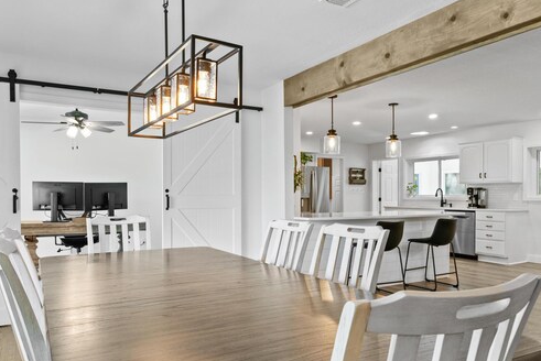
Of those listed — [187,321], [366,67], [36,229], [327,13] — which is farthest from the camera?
[36,229]

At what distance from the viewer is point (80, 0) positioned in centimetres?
269

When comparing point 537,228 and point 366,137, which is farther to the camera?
point 366,137

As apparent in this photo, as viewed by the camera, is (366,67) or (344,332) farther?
(366,67)

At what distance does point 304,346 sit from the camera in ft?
3.42

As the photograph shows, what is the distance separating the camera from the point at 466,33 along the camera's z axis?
2591mm

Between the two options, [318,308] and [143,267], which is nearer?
[318,308]

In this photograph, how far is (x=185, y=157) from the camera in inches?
180

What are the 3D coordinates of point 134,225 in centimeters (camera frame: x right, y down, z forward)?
(-101, 33, 310)

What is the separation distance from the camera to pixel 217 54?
3.74m

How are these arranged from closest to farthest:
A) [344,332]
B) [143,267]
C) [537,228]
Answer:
[344,332] < [143,267] < [537,228]

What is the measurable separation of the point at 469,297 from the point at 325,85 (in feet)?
11.5

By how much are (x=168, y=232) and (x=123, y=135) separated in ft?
12.3

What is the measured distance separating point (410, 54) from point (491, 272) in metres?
4.34

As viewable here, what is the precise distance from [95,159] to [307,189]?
4209mm

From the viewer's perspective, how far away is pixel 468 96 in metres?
5.23

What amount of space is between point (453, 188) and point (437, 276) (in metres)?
3.40

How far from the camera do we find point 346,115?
6350mm

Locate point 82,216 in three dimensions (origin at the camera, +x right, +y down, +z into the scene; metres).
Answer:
(-2.80, 0.53, 6.19)

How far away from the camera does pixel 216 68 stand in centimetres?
179

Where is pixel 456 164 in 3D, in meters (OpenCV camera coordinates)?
(3.68, -0.32, 8.29)

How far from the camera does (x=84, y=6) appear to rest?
277cm

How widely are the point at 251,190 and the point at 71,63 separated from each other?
7.55 feet
